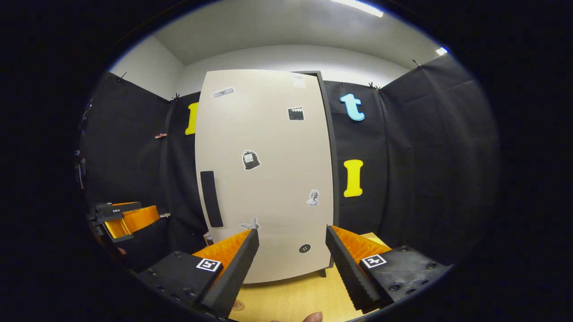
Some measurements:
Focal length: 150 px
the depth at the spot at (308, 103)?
around 40 centimeters
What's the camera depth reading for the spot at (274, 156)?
around 34 centimeters
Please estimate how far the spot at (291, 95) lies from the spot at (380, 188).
around 118 centimeters
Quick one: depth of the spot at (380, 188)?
around 107 centimeters
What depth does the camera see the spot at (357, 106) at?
around 104 centimeters
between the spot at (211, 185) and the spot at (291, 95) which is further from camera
the spot at (291, 95)
